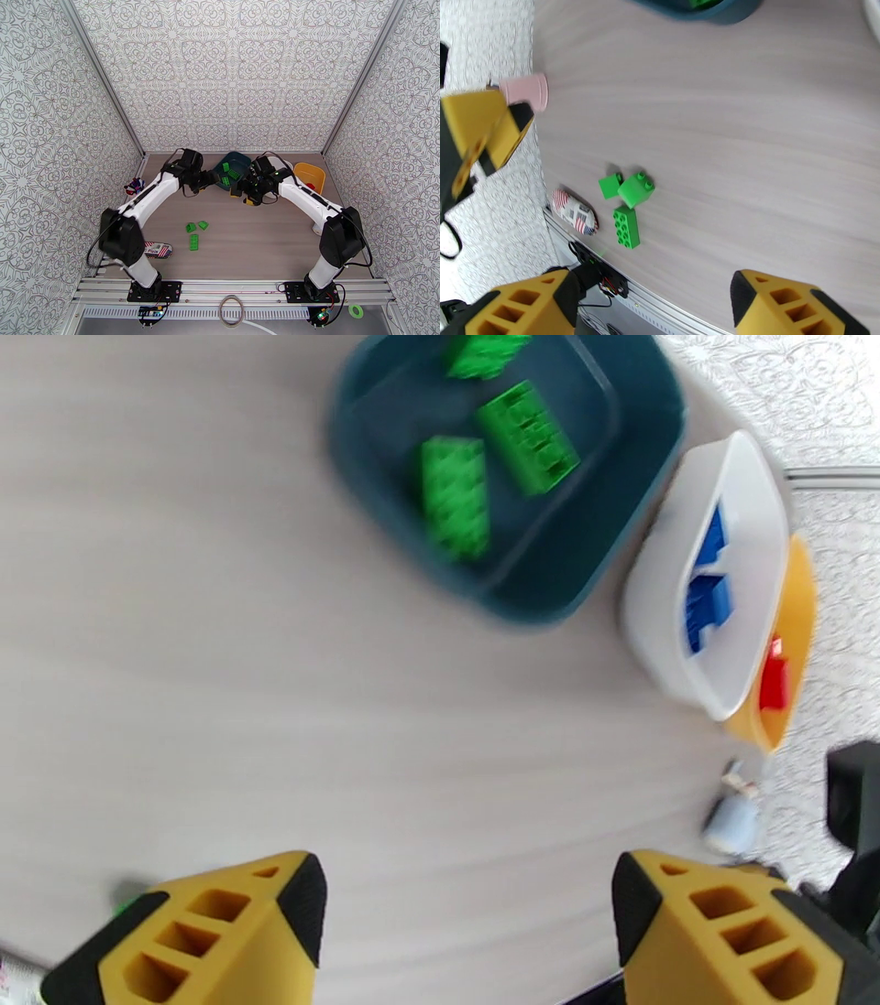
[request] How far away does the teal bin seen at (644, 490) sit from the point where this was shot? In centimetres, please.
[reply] about 25.3 centimeters
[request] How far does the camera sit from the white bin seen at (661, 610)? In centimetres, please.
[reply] about 29.2 centimeters
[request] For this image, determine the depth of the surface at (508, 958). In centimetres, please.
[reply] about 34.2 centimeters
